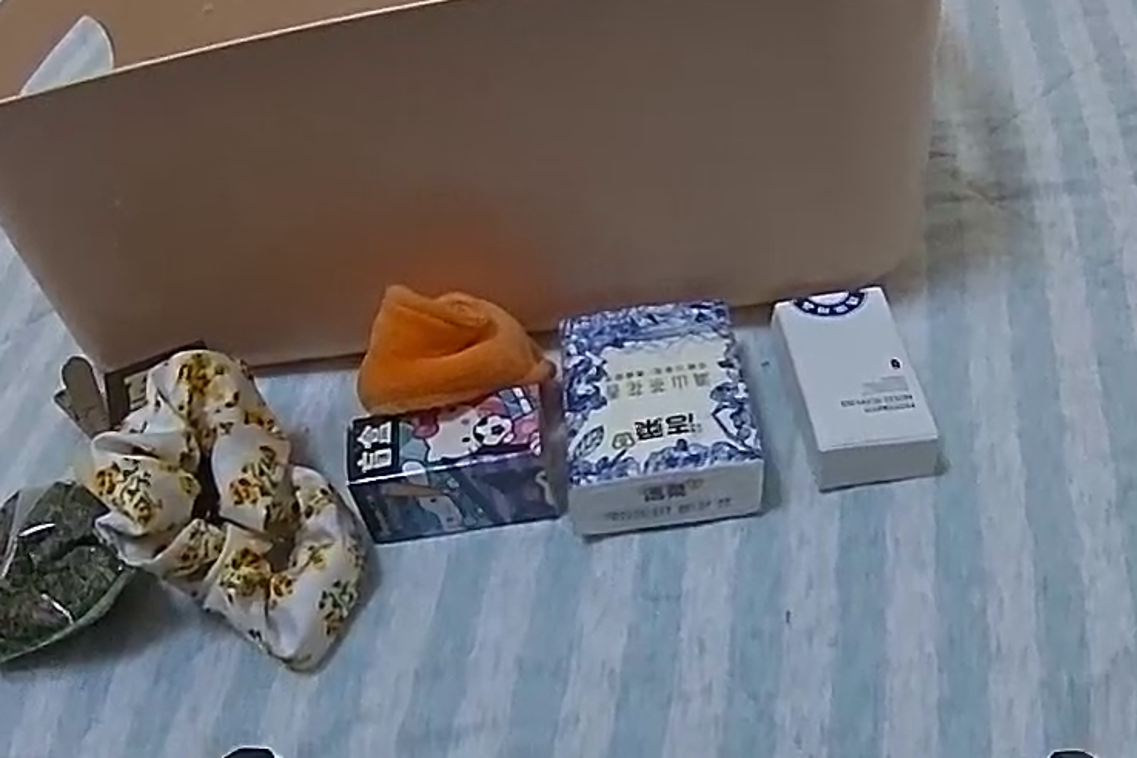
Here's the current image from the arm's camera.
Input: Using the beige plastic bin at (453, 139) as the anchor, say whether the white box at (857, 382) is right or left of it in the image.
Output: right
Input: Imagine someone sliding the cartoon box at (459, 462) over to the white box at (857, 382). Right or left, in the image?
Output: right
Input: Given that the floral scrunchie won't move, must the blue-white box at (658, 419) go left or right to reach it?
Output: left
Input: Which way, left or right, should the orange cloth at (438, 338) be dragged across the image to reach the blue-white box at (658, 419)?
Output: right
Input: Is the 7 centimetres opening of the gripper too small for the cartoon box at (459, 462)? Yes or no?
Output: No
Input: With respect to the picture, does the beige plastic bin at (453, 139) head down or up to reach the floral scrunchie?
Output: down
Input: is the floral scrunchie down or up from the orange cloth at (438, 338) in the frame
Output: down
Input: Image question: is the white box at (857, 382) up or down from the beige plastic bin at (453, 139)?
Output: down
